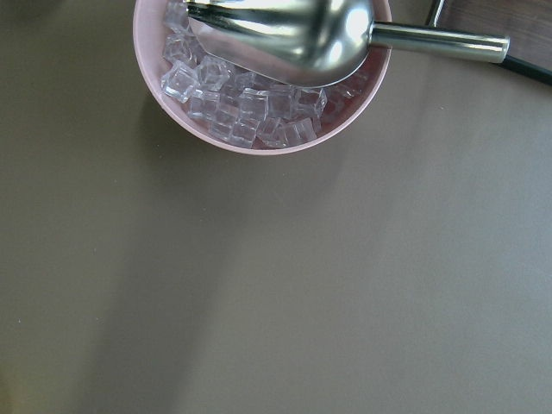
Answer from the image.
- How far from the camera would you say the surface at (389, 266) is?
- 0.390 m.
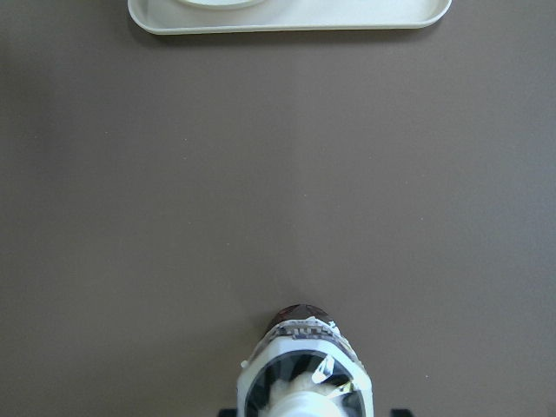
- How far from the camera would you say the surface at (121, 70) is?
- 0.390 m.
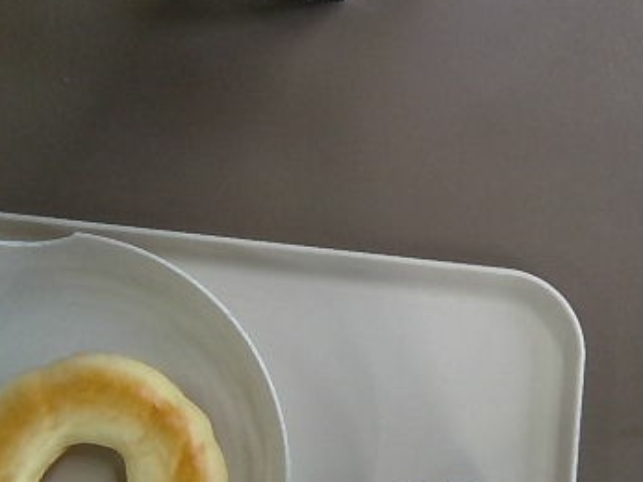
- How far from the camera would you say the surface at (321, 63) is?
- 0.391 m.
